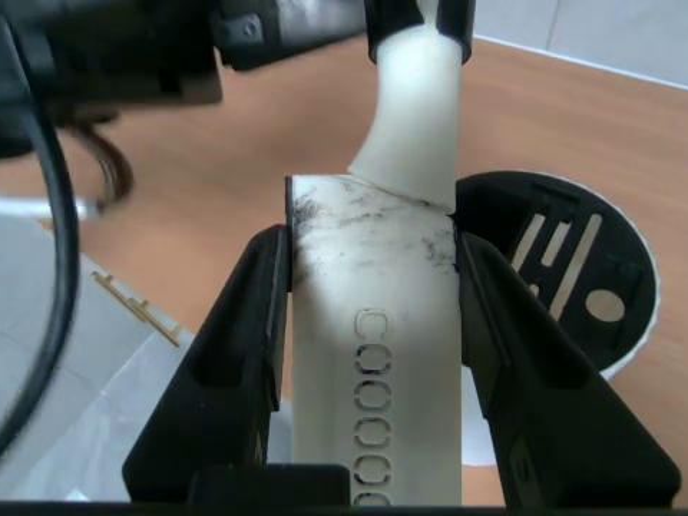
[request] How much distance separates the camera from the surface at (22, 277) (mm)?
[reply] 994 mm
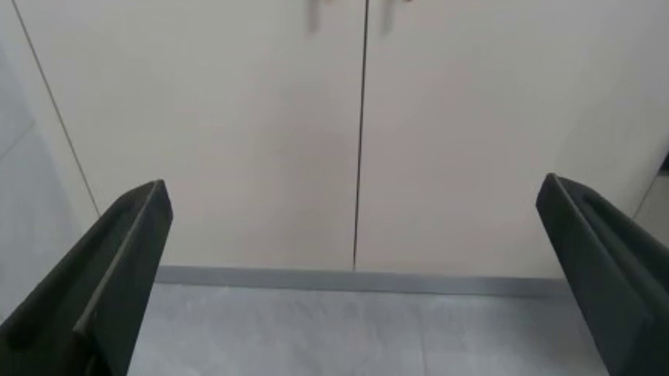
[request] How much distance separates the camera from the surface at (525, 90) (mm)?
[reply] 643 mm
